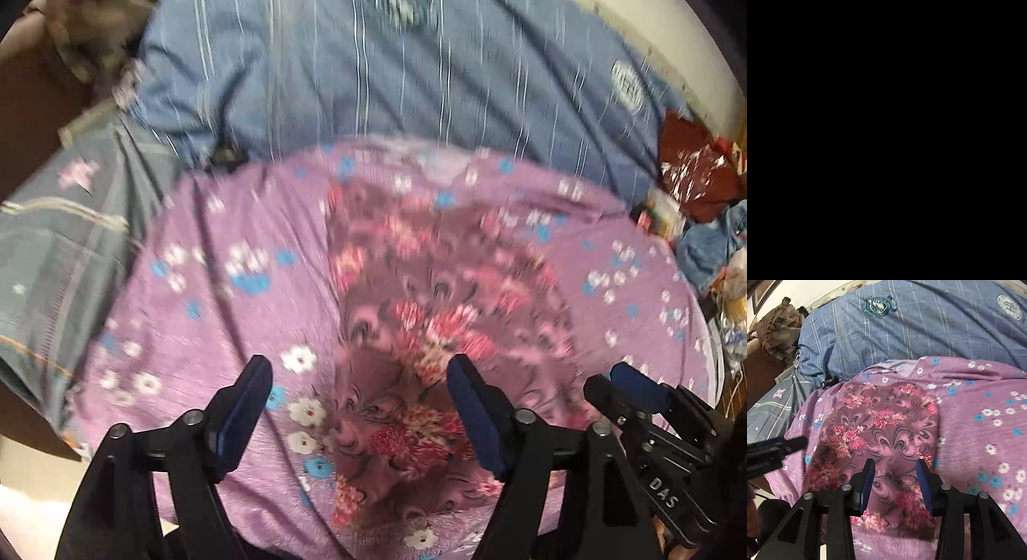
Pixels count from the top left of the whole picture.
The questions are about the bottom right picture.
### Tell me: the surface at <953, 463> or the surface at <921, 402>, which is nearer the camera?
The surface at <953, 463>

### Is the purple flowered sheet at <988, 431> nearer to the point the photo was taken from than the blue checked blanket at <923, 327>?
Yep

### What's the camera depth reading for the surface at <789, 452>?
0.113 meters

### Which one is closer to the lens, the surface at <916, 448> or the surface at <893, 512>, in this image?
The surface at <893, 512>

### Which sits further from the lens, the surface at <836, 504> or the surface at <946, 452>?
The surface at <946, 452>

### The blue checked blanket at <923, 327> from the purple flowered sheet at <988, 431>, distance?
0.385 meters

